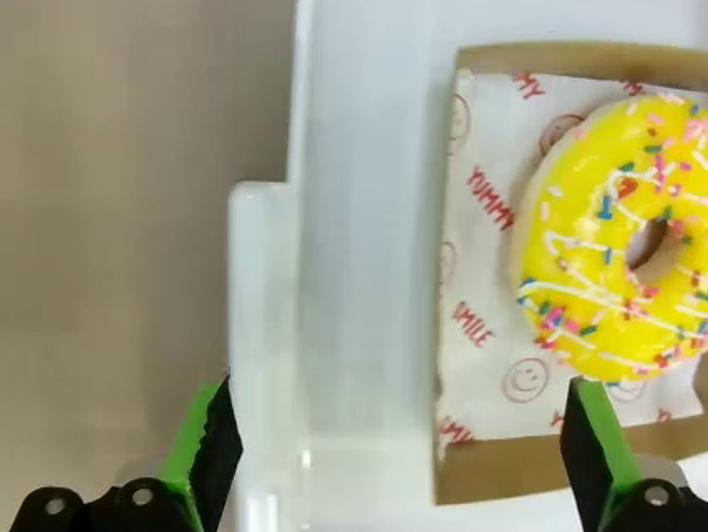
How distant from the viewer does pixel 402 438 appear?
0.697ft

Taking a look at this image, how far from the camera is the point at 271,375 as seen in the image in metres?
0.179

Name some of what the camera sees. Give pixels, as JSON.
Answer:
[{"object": "yellow sprinkled donut", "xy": [644, 234]}]

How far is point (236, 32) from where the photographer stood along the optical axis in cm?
16.8

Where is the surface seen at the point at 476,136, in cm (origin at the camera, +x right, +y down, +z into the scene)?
(3.7, -3.9, 17.6)

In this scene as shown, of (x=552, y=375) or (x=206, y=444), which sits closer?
(x=206, y=444)

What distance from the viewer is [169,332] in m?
0.197

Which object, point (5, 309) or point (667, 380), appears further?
point (667, 380)

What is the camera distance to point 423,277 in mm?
191

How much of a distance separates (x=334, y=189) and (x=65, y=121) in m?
0.088

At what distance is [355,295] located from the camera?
0.626 ft

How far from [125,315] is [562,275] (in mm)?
140

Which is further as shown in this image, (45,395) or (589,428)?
(45,395)

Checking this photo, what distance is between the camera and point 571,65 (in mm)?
161

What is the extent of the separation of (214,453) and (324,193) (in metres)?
0.085

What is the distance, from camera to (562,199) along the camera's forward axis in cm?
15.9

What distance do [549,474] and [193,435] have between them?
137 millimetres

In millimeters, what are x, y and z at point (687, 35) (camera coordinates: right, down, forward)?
(116, -79, 176)
